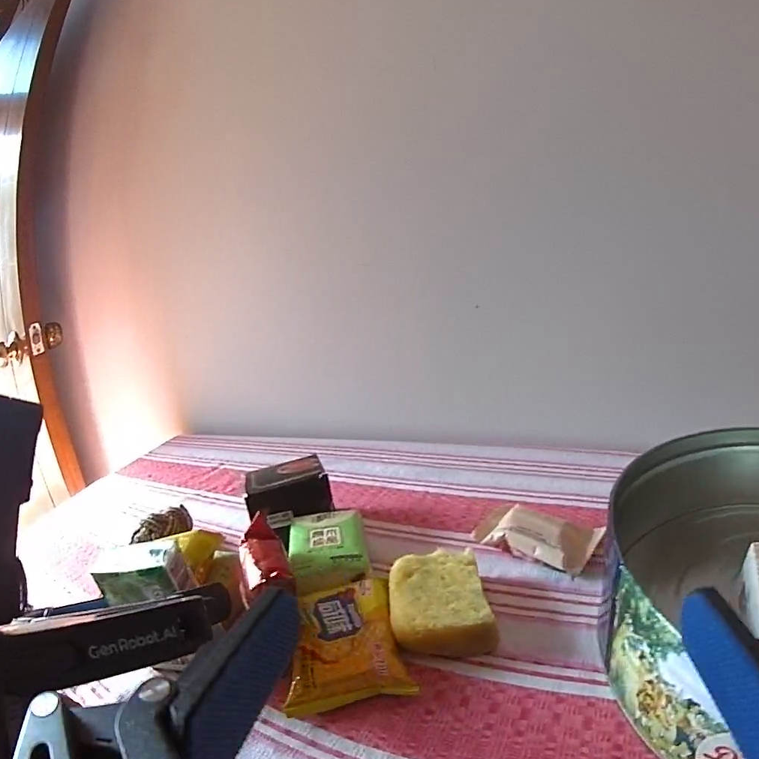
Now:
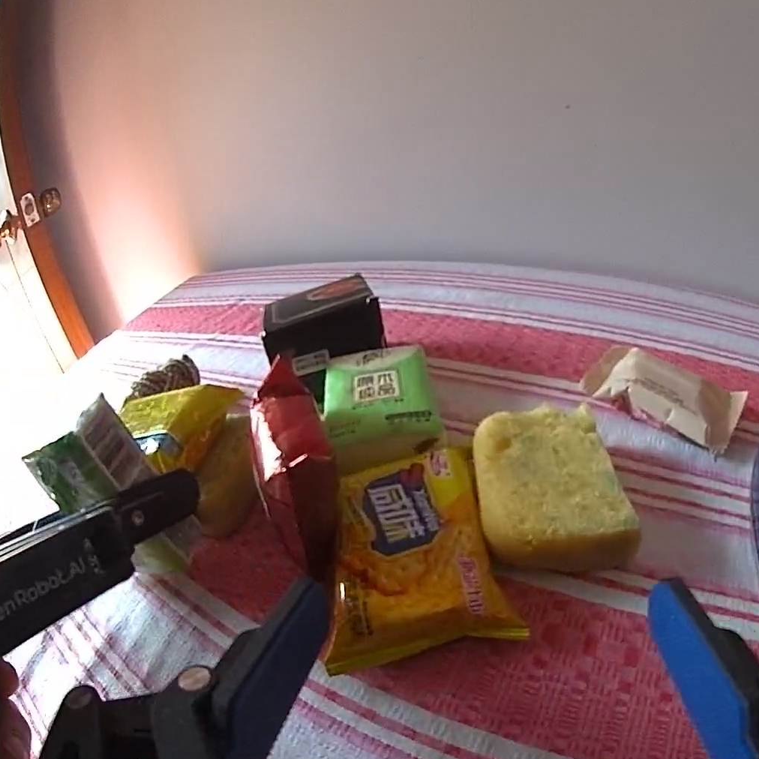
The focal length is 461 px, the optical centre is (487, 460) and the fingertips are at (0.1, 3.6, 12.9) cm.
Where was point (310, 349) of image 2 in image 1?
[279, 509]
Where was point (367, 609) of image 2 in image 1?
[313, 672]
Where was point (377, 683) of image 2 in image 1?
[319, 724]
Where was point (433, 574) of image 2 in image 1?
[356, 651]
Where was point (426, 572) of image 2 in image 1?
[352, 651]
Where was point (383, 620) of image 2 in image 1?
[323, 679]
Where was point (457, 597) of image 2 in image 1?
[370, 664]
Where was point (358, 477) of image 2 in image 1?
[311, 596]
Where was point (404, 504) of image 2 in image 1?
[340, 612]
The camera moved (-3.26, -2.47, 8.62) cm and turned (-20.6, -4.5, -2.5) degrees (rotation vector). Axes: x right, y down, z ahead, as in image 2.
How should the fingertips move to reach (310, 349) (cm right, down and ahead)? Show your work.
In image 1: (279, 509)
Lens distortion: too large to triangulate
Depth ≈ 22.6 cm
Right of the camera ≈ -9.4 cm
Down from the camera ≈ -5.9 cm
From the fingertips = (right, down, depth) - fingertips = (-9.4, -5.9, 22.6) - (0.1, 3.6, 12.9) = (-9.5, -9.5, 9.7) cm
If I closed now, would that point be between the fingertips? no
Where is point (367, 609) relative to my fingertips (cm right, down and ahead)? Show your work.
In image 1: (313, 672)
Lens distortion: too large to triangulate
Depth ≈ 12.8 cm
Right of the camera ≈ -3.6 cm
Down from the camera ≈ 4.4 cm
From the fingertips = (right, down, depth) - fingertips = (-3.6, 4.4, 12.8) - (0.1, 3.6, 12.9) = (-3.7, 0.8, -0.1) cm
If I closed now, would that point be between the fingertips? maybe
